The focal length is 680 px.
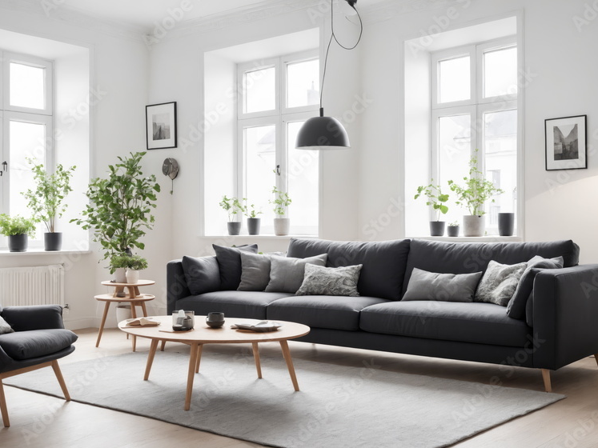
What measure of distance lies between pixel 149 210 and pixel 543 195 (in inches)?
136

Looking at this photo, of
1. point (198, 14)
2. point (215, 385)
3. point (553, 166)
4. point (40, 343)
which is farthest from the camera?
point (198, 14)

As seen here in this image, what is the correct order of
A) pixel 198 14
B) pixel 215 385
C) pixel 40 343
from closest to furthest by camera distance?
pixel 40 343
pixel 215 385
pixel 198 14

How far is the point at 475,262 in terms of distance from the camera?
490cm

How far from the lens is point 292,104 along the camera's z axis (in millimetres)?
7109

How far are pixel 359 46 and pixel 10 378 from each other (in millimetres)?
4113

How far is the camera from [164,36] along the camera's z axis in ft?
24.0

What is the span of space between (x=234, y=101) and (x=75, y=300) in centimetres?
269

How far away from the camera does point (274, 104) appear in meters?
7.18

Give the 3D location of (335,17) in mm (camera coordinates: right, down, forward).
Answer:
(324, -1871, 6210)

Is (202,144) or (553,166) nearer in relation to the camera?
(553,166)

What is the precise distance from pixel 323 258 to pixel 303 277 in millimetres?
238

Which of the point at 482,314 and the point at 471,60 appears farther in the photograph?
the point at 471,60

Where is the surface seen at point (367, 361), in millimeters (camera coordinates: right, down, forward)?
(497, 994, 4982)

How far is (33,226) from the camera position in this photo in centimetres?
650

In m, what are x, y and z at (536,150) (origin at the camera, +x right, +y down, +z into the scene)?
(1.86, -0.58, 5.45)

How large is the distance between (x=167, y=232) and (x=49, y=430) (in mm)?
4232

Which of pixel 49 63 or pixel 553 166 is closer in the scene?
pixel 553 166

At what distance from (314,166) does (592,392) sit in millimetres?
3611

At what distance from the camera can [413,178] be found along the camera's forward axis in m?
6.21

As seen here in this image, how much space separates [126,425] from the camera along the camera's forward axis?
331 cm

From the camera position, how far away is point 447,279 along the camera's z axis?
4.80 m

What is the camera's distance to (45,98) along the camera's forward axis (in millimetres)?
7098
